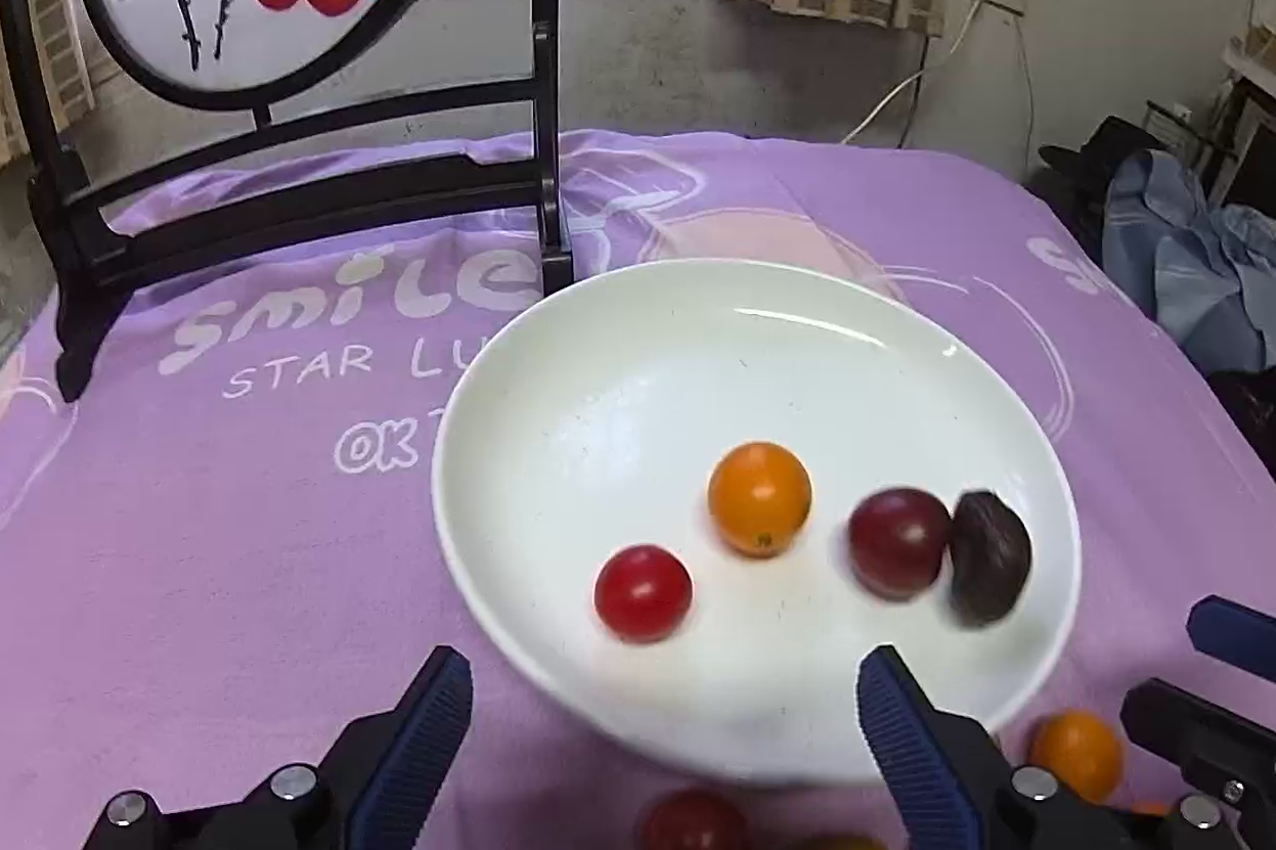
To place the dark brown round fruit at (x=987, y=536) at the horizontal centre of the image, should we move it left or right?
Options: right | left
left
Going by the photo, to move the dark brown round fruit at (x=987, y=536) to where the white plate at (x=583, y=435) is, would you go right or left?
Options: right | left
left
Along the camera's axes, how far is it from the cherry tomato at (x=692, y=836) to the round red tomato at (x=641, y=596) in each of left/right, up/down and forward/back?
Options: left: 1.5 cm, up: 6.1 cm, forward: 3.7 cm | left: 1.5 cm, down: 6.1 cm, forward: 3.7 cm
left: 1.5 cm, up: 6.1 cm, forward: 3.7 cm
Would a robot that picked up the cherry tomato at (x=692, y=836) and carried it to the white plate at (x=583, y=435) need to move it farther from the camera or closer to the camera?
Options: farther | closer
farther
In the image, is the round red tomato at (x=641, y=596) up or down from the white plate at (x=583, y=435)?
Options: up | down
down
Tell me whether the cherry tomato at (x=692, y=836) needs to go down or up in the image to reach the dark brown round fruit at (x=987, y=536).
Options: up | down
up
